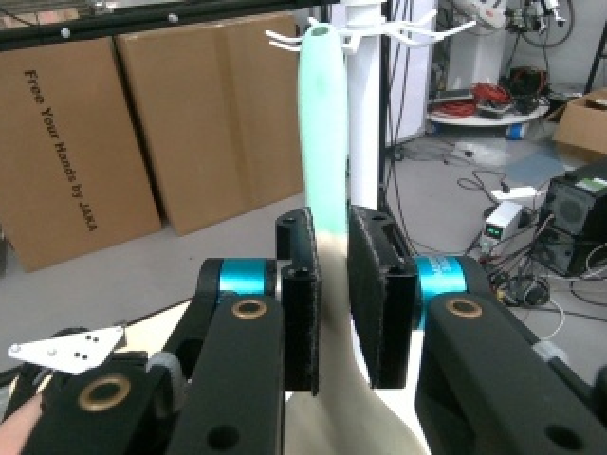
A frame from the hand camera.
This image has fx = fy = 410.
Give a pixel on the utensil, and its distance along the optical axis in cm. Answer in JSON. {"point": [323, 122], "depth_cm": 12}
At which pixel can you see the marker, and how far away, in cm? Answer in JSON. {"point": null, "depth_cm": null}
